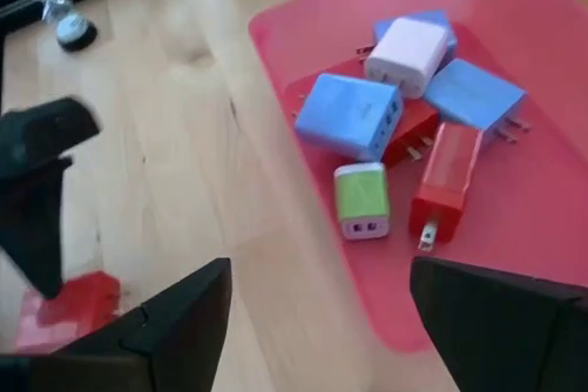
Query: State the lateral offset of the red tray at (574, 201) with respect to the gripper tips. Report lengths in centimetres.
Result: 16.6 centimetres to the right
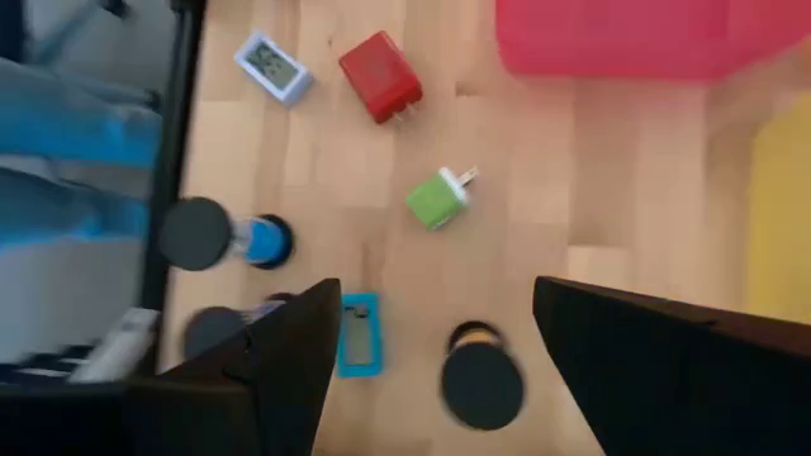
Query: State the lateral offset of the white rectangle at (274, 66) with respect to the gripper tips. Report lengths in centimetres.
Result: 12.2 centimetres to the left
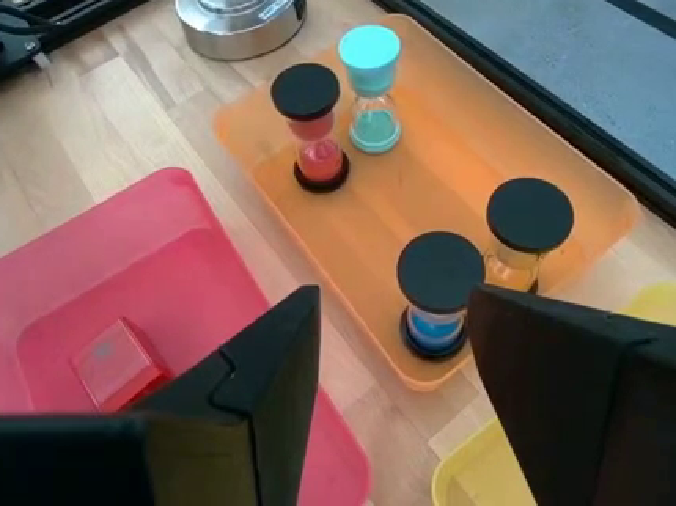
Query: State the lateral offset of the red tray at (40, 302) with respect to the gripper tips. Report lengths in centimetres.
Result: 24.7 centimetres to the left
